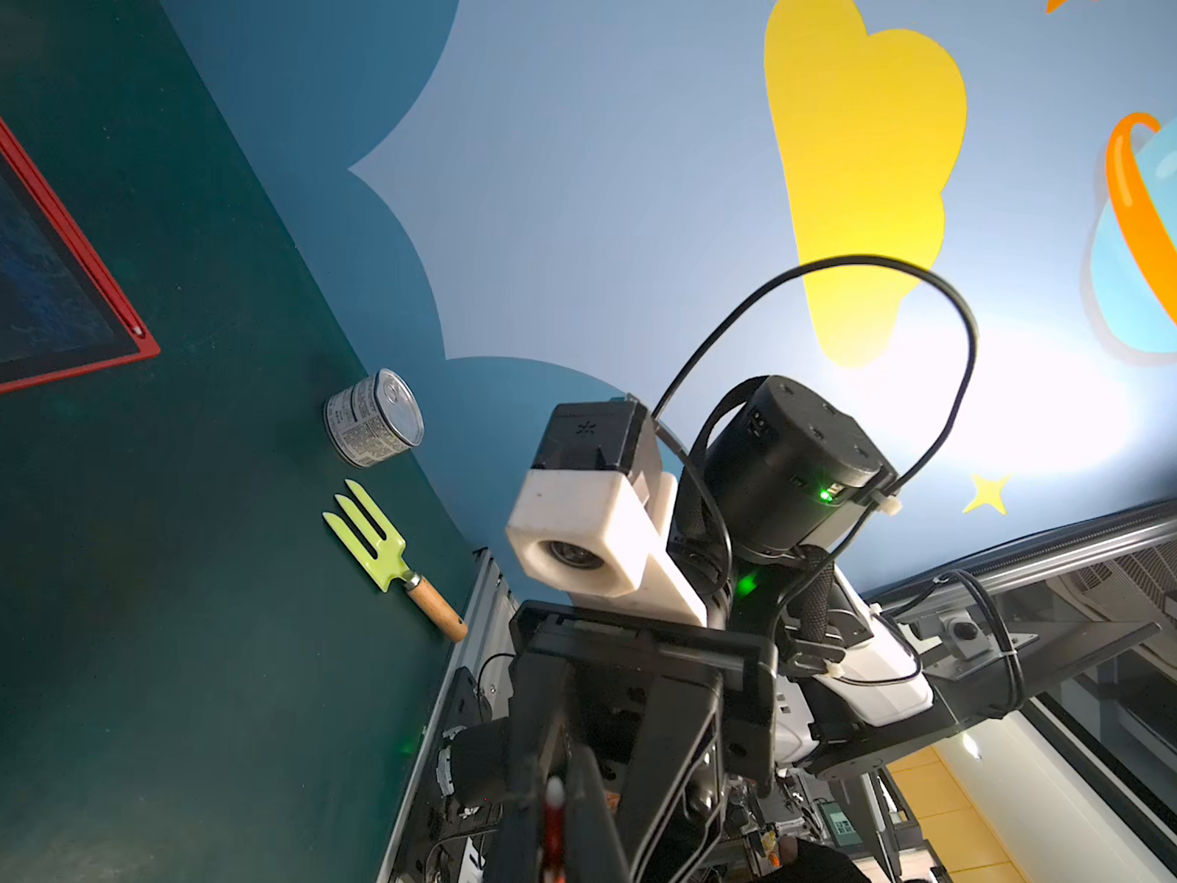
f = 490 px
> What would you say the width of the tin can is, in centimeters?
About 8.5 cm
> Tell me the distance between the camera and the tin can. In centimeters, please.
About 43.9 cm
